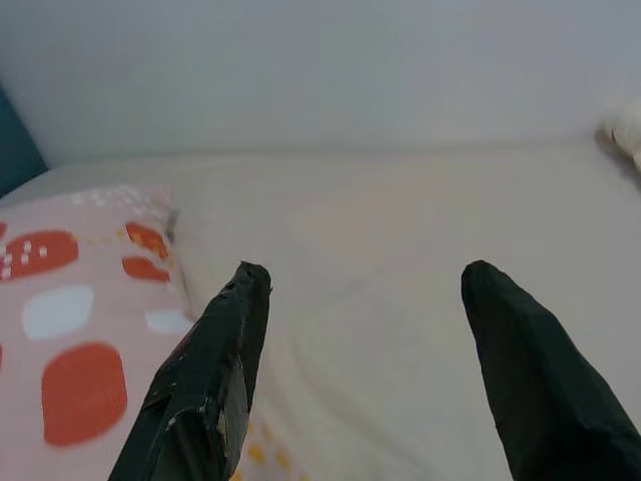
Query: Which one is deeper in the image, pixel (362, 365) or the pillow @ (70, 332)?
Result: That would be pixel (362, 365).
Query: Which one is deeper in the image, pixel (82, 22) or pixel (286, 323)?
Result: That would be pixel (82, 22).
Query: Which one is deeper in the image, pixel (401, 391) or pixel (74, 143)?
Result: That would be pixel (74, 143).
Query: Which one is deeper in the image, pixel (125, 348) or pixel (330, 376)?
Result: That would be pixel (330, 376).
